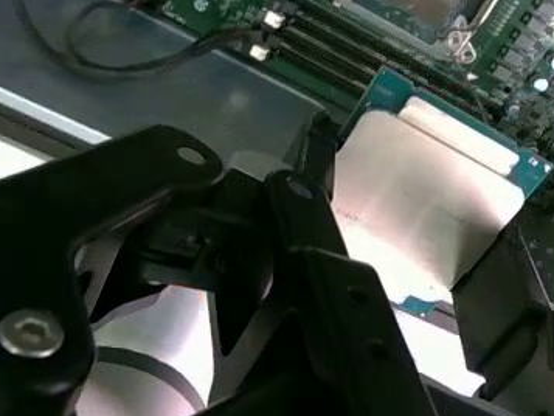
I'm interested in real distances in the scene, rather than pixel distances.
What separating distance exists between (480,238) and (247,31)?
0.750 feet

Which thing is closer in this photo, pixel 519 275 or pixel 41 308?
pixel 41 308

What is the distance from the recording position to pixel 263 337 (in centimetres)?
9.5

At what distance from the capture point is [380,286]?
0.298 ft

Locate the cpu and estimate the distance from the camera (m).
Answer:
[418, 194], 0.144 m

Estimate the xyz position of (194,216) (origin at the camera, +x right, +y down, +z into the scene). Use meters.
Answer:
(-0.014, 0.002, 0.106)

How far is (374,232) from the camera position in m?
0.147

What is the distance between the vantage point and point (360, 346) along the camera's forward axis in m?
0.078

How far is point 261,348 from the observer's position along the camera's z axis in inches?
3.68

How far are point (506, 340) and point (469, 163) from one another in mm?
42

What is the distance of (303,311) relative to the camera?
0.284ft

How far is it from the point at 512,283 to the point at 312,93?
251 millimetres

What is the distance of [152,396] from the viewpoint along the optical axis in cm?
38.6

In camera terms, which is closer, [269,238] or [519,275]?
[269,238]

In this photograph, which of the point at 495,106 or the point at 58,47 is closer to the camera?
the point at 58,47

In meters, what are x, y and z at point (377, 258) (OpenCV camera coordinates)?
(0.025, 0.012, 0.149)

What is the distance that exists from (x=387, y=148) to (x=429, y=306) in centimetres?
4.3

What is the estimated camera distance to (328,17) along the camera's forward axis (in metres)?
0.340
